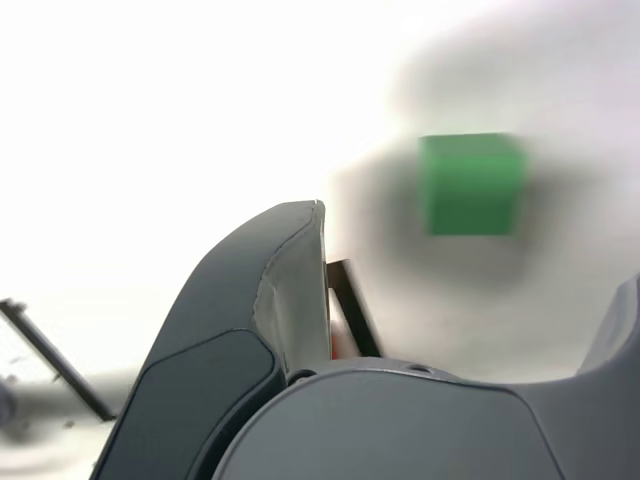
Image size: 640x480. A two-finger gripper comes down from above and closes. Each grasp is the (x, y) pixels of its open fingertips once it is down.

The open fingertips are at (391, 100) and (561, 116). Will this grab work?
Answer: No

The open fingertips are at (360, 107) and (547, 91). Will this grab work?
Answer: No

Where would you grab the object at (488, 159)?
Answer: [[400, 177], [524, 177]]

